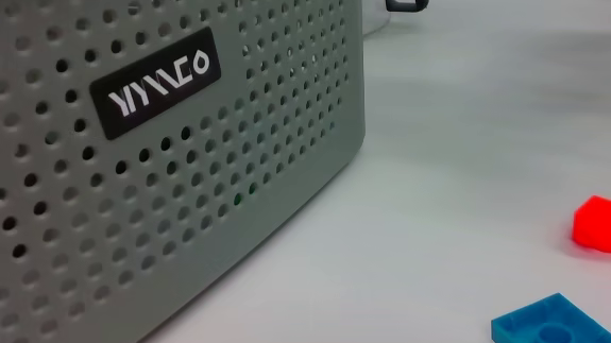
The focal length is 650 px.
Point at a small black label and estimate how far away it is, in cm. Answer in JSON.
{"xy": [131, 96], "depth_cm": 22.5}
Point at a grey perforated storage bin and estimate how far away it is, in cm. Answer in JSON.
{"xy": [183, 76], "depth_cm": 24.4}
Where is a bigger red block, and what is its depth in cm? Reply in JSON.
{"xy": [610, 226], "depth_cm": 29.0}
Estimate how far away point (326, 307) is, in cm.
27.6
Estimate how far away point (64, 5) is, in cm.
19.9
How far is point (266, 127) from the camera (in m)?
0.293
